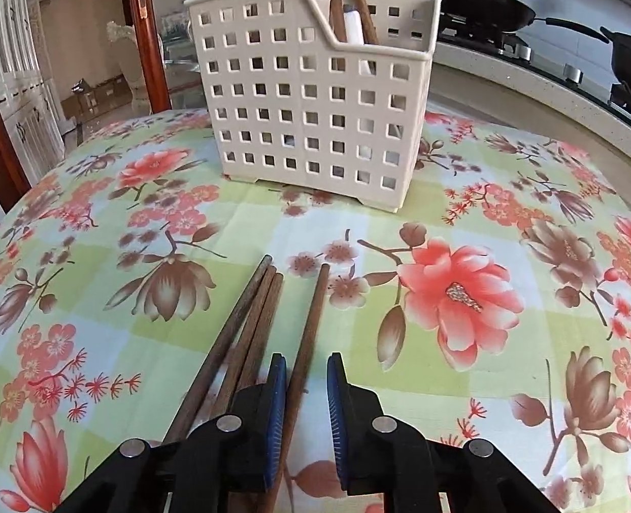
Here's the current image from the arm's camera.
**Question:** Is the spot at (245,159) nearer the camera than the spot at (251,94) is?
**Answer:** no

**Question:** Does the gap between the lens and the spot at (178,221) exceed 30 cm?
**Answer:** no

**Question:** Which is closer to the camera if you compare the spot at (386,276) and the spot at (319,357)? Reply in plain English.
**Answer:** It's the spot at (319,357).

**Question:** Is the cream perforated basket near (314,95) further back in the scene than the spot at (171,392)?
**Answer:** yes

